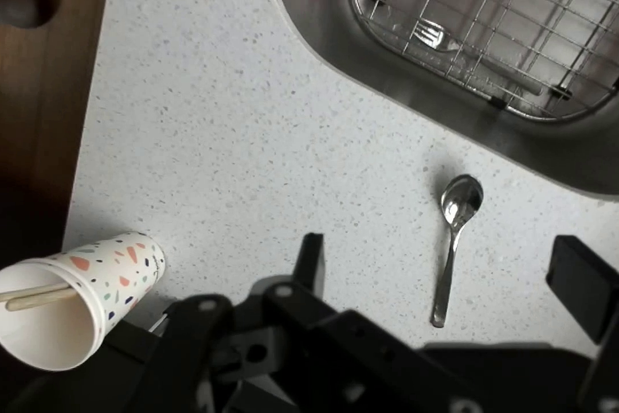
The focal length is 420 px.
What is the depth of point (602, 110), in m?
0.518
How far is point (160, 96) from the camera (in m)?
0.364
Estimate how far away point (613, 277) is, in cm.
12.7
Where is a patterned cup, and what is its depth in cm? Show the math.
Location: (123, 272)
Endpoints: (65, 251), (93, 353)
Size in the image = √((93 - 65)² + (353 - 251)²) = 106 px
Real size ≈ 8.2 cm
Depth = focal length × real size / size in the image = 420 × 8.2 / 106 = 32.5 cm
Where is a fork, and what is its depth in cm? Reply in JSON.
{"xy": [433, 35], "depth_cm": 52.1}
